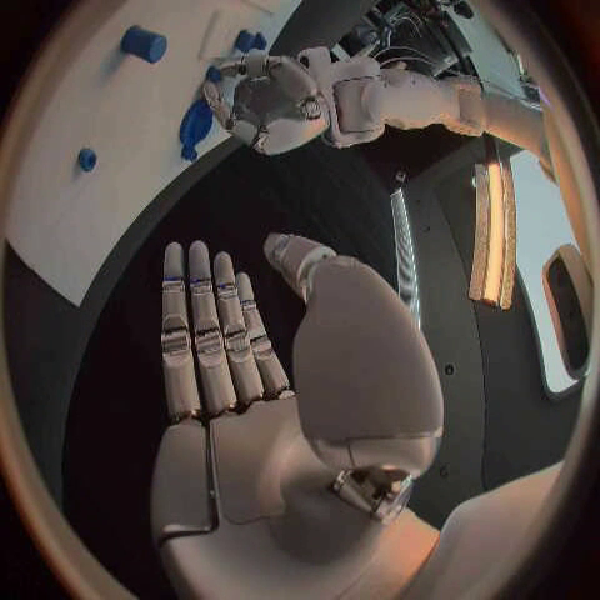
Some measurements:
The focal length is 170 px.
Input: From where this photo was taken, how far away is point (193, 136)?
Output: 0.169 metres
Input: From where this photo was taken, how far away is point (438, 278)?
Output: 1.482 metres
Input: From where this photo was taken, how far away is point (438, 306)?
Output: 1.414 metres
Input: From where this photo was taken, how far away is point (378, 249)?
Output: 1.571 metres
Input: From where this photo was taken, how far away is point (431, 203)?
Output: 1.707 metres
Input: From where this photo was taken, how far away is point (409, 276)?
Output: 1.829 metres
